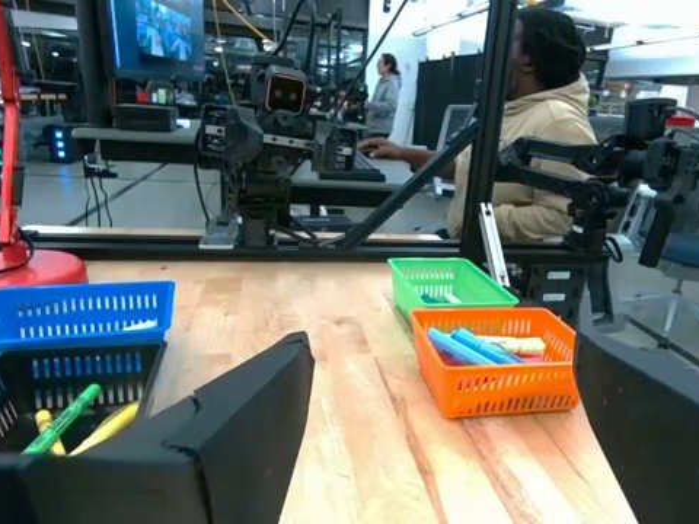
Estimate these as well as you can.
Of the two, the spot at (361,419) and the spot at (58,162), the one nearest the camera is the spot at (361,419).
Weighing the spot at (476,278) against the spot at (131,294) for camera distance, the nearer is the spot at (131,294).
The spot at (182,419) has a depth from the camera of 69 mm.
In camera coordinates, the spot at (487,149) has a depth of 742 mm.
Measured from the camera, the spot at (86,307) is 481 mm away.
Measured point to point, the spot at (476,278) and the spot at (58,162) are 5508 mm apart.
